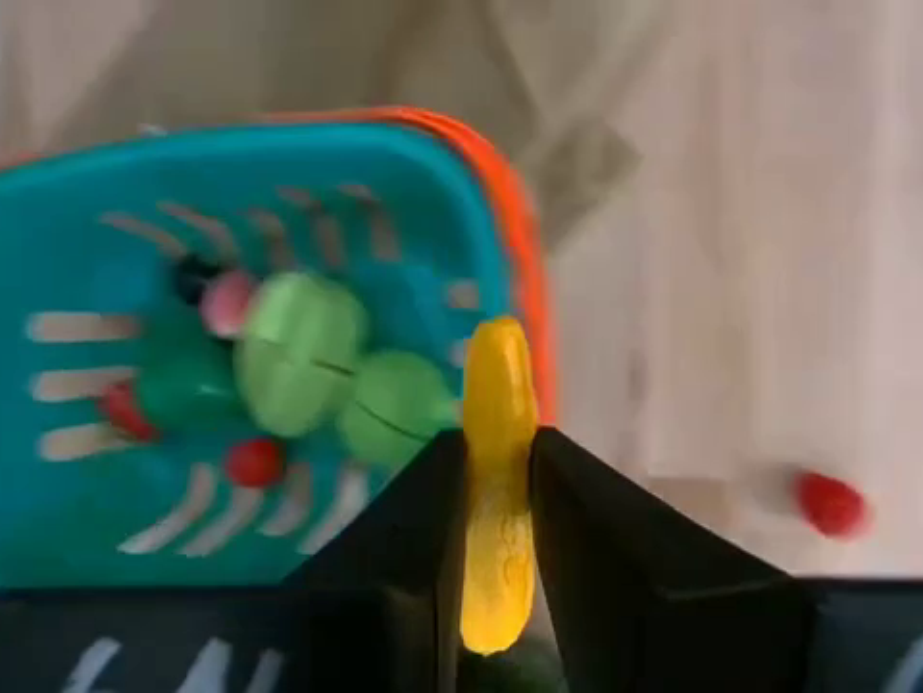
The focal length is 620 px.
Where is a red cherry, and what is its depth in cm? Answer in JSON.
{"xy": [254, 459], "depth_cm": 28.6}
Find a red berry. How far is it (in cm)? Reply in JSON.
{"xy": [831, 501], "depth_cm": 24.8}
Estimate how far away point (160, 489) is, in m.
0.301
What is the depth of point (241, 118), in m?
0.295
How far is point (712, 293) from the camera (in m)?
0.267
